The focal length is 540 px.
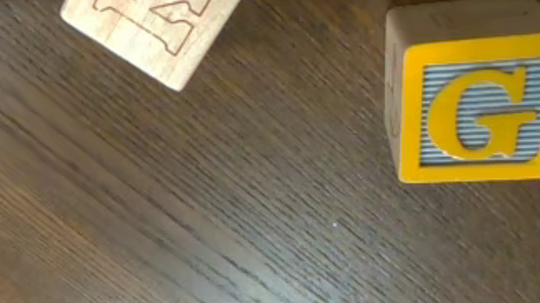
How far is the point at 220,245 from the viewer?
16.8 cm

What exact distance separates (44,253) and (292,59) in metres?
0.11

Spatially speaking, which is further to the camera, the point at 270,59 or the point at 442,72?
the point at 270,59

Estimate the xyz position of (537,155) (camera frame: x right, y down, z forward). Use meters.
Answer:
(0.052, 0.001, 0.116)

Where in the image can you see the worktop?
(154, 253)

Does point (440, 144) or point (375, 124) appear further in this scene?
point (375, 124)

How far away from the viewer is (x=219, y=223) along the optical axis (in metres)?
0.17

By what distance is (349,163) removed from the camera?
0.15 m

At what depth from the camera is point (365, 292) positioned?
172 millimetres

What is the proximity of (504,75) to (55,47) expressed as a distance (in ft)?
0.35

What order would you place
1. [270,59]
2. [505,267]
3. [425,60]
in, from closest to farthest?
1. [425,60]
2. [270,59]
3. [505,267]

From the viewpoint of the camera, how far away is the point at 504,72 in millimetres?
109

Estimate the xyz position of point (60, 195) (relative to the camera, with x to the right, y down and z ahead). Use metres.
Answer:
(-0.066, 0.014, 0.164)

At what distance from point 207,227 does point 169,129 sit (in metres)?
0.03

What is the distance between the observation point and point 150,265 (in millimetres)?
174

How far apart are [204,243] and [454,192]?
0.241 feet

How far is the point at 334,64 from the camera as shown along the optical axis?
14.0 centimetres

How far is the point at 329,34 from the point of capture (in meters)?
0.14
